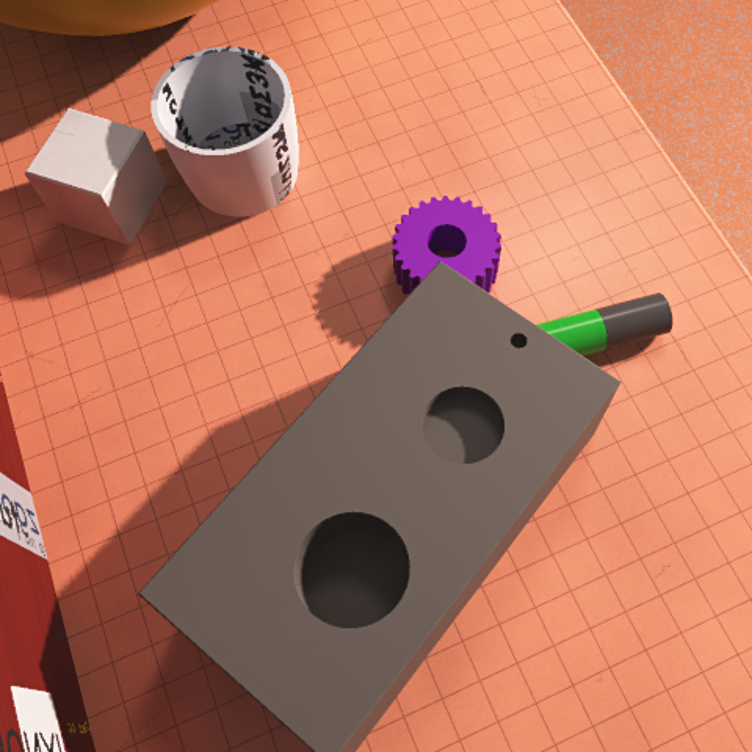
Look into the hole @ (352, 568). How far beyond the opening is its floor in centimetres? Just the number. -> 2.1
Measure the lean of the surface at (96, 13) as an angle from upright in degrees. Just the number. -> 25
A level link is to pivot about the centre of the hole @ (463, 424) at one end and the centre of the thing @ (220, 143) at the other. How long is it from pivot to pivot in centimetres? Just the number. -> 14.3
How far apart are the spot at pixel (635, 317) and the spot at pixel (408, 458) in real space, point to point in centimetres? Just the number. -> 9.9
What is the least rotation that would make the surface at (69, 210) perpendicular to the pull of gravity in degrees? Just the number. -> 90
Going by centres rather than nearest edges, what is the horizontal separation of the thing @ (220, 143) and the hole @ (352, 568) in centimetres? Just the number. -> 16.7
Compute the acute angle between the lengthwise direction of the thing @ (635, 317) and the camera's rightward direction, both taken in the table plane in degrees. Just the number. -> 15
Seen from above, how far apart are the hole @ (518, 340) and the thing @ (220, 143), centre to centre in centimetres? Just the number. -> 13.4
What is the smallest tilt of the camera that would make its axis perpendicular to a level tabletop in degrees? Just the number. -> 24
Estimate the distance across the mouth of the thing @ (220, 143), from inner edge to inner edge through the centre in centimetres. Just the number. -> 4.3
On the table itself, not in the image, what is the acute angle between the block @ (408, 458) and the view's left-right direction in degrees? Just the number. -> 50
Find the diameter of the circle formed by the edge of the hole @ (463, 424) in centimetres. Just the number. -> 2.3
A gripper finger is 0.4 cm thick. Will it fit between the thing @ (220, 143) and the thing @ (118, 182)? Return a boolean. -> True
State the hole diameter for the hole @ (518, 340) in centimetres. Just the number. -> 0.5
